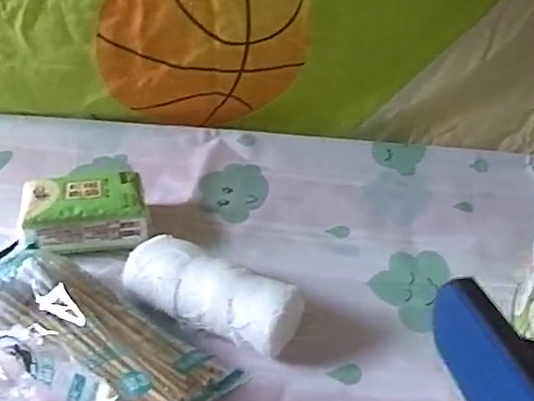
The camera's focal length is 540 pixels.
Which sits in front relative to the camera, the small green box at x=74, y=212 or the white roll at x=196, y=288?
Should be the white roll.

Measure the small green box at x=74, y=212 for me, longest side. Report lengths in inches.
Somewhere around 2.7 inches.

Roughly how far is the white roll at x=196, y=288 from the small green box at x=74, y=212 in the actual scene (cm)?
It comes to 8.6 centimetres.

